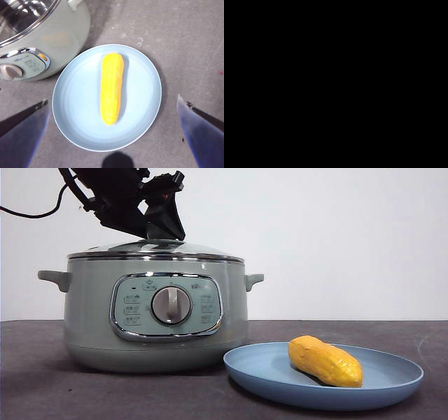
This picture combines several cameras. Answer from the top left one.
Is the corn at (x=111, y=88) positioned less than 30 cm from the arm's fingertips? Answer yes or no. Yes
